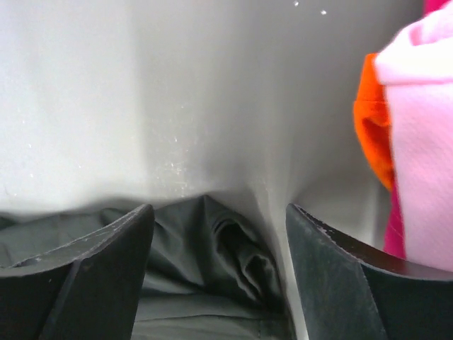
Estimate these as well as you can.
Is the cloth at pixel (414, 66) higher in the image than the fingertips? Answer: Yes.
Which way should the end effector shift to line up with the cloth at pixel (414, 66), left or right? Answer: In this image, the cloth at pixel (414, 66) sits on the gripper's right.
